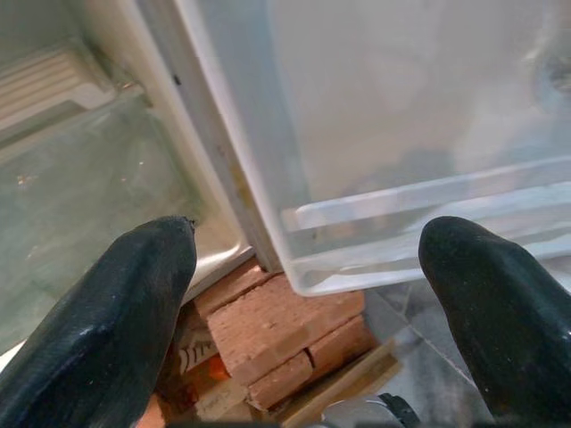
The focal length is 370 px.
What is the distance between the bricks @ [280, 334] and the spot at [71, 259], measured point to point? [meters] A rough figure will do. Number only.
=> 0.29
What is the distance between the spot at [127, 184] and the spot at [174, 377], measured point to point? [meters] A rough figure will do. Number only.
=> 0.38
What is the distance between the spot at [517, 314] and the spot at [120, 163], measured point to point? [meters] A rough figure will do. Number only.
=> 0.46
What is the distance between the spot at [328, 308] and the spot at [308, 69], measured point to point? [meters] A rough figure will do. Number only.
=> 0.35
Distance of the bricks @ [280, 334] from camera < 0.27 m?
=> No.
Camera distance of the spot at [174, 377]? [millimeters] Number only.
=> 654
